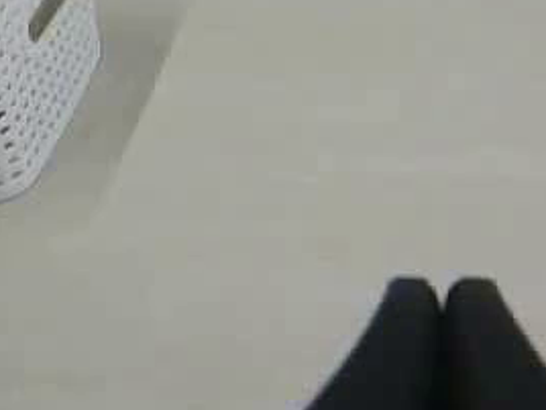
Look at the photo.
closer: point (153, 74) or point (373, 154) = Point (373, 154)
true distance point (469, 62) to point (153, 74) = 155 millimetres
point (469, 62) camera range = 480 millimetres
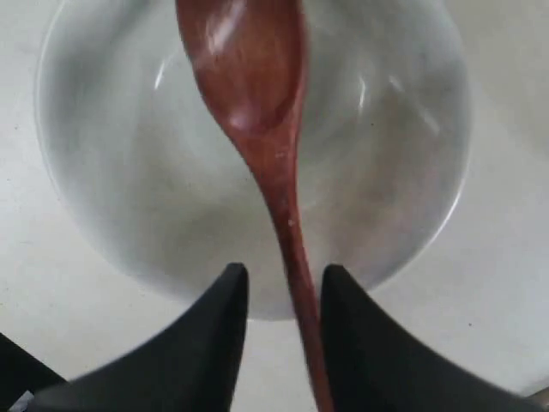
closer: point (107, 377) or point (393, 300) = Point (107, 377)
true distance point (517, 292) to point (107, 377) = 202 millimetres
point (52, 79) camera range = 121 millimetres
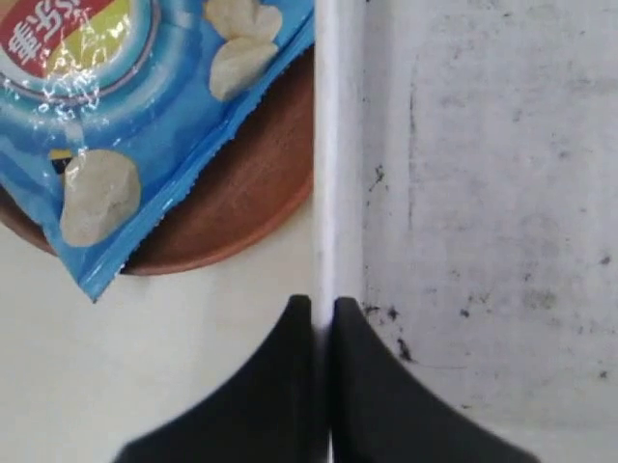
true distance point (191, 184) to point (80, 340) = 75 millimetres
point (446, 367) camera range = 173 millimetres
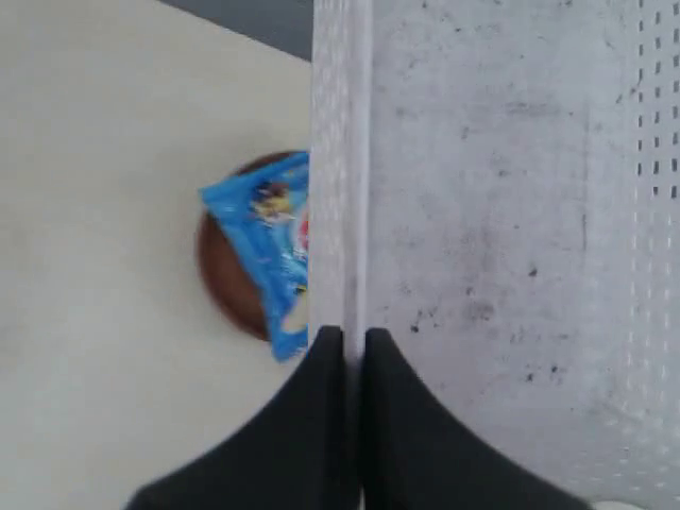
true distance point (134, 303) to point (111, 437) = 82 millimetres
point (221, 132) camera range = 398 millimetres
